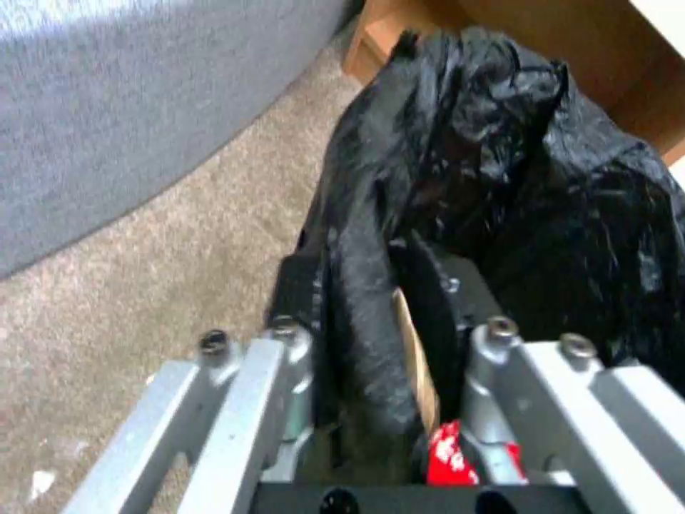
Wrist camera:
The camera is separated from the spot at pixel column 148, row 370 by 32 cm.
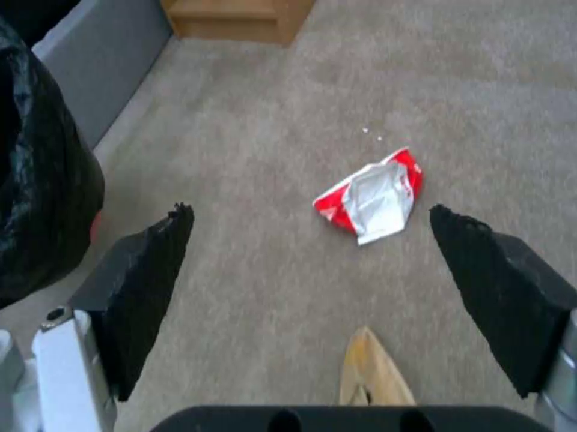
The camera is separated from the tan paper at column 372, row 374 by 33 cm.
